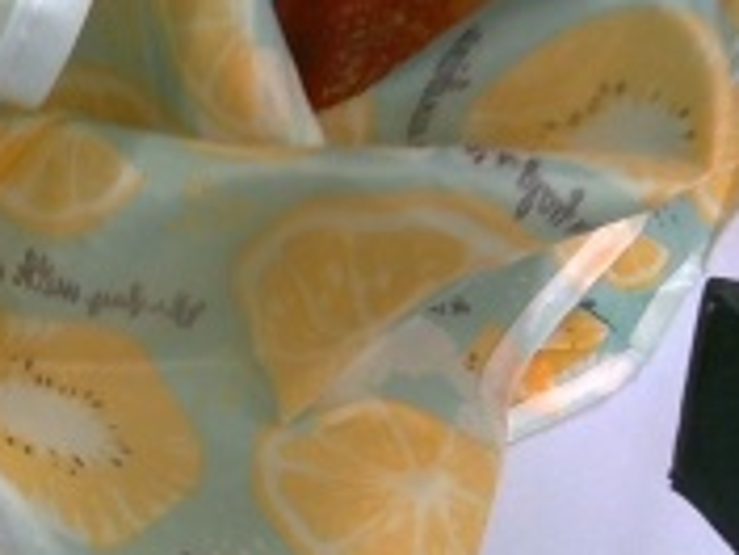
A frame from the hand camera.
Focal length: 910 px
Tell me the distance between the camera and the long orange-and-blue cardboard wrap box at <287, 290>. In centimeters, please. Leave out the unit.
can't see any long orange-and-blue cardboard wrap box
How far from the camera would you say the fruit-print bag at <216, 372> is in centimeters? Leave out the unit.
14.1
